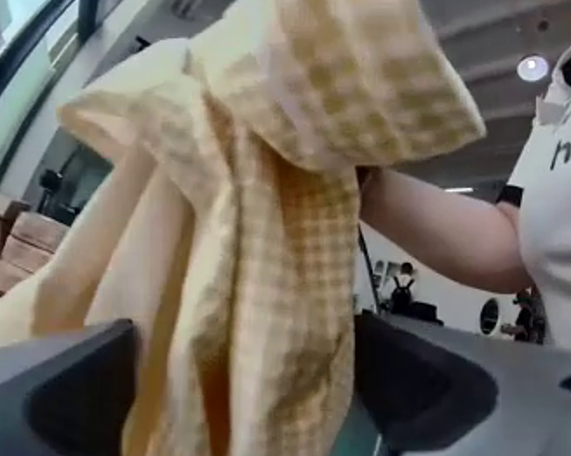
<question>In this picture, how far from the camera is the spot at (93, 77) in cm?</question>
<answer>197</answer>
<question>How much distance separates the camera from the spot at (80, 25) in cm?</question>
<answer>154</answer>
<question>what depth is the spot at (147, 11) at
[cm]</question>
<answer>242</answer>
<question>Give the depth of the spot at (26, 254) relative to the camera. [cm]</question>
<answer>106</answer>
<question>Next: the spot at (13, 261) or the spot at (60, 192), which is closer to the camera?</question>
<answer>spot at (13, 261)</answer>
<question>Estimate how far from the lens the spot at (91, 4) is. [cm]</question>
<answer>137</answer>
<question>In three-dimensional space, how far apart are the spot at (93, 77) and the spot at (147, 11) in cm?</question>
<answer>139</answer>
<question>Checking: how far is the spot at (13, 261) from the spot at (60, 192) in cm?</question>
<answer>95</answer>
